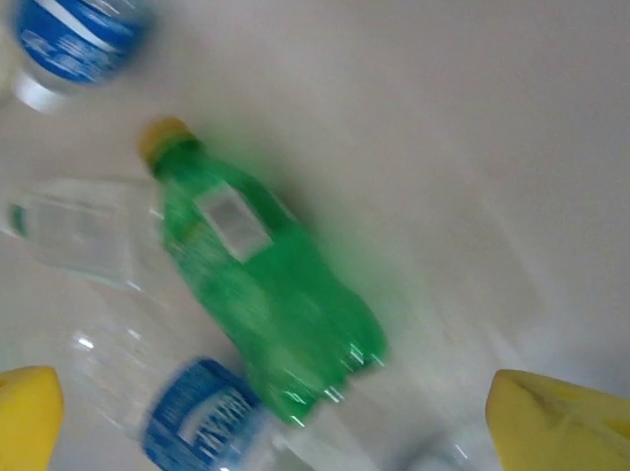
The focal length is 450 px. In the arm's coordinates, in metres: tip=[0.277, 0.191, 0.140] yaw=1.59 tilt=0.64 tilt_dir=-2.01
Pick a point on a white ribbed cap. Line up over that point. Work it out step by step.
White ribbed cap: at (32, 93)
Spot straight below the gripper: (436, 259)
Error right in the picture ~ -0.230 m
Error up in the picture ~ 0.078 m
Picture right, in the arm's axes = (cos(yaw), sin(yaw)) = (cos(1.59), sin(1.59)) = (-0.019, 1.000)
Picture up, in the arm's axes = (-sin(yaw), cos(yaw)) = (-1.000, -0.019)
Move = error right * picture right + error up * picture up = -0.230 * (-0.019, 1.000) + 0.078 * (-1.000, -0.019) = (-0.074, -0.231) m
New position = tip + move = (0.277, 0.191) + (-0.074, -0.231) = (0.203, -0.040) m
Length of the move = sqrt((-0.074)**2 + (-0.231)**2) = 0.243 m
Lined up already (within 0.02 m)? 0.243 >= 0.02, so no
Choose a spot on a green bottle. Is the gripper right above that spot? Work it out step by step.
Green bottle: at (302, 332)
Spot straight below the gripper: (436, 259)
Error right in the picture ~ -0.037 m
Error up in the picture ~ -0.025 m
Picture right, in the arm's axes = (cos(yaw), sin(yaw)) = (cos(1.59), sin(1.59)) = (-0.019, 1.000)
Picture up, in the arm's axes = (-sin(yaw), cos(yaw)) = (-1.000, -0.019)
Move = error right * picture right + error up * picture up = -0.037 * (-0.019, 1.000) + (-0.025) * (-1.000, -0.019) = (0.026, -0.037) m
New position = tip + move = (0.277, 0.191) + (0.026, -0.037) = (0.303, 0.154) m
Length of the move = sqrt(0.026**2 + (-0.037)**2) = 0.045 m
Lined up (within 0.02 m)? 0.045 >= 0.02, so no
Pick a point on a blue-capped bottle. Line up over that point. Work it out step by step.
Blue-capped bottle: at (85, 7)
Spot straight below the gripper: (436, 259)
Error right in the picture ~ -0.161 m
Error up in the picture ~ 0.115 m
Picture right, in the arm's axes = (cos(yaw), sin(yaw)) = (cos(1.59), sin(1.59)) = (-0.019, 1.000)
Picture up, in the arm's axes = (-sin(yaw), cos(yaw)) = (-1.000, -0.019)
Move = error right * picture right + error up * picture up = -0.161 * (-0.019, 1.000) + 0.115 * (-1.000, -0.019) = (-0.112, -0.163) m
New position = tip + move = (0.277, 0.191) + (-0.112, -0.163) = (0.165, 0.028) m
Length of the move = sqrt((-0.112)**2 + (-0.163)**2) = 0.198 m
Lined up already (within 0.02 m)? 0.198 >= 0.02, so no
